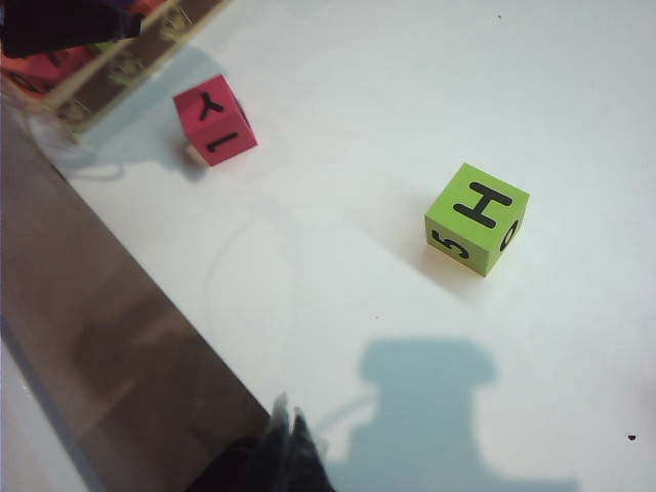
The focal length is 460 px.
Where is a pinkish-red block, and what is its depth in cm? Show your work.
Position in the image: (212, 118)
Opposite edges: (186, 135), (240, 108)
Apparent size = √((240 − 186)² + (135 − 108)²) = 60 px
Actual size ≈ 5.2 cm
Depth = focal length × actual size / apparent size = 460 × 5.2 / 60 = 39.9 cm
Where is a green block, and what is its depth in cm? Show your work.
Position in the image: (475, 217)
Opposite edges: (451, 257), (497, 178)
Apparent size = √((497 − 451)² + (257 − 178)²) = 91 px
Actual size ≈ 6.6 cm
Depth = focal length × actual size / apparent size = 460 × 6.6 / 91 = 33.4 cm
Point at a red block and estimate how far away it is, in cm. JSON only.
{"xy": [37, 74], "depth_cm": 48.0}
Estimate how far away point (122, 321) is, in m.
1.26
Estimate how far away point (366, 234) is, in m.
0.39
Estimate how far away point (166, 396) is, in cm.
115.4
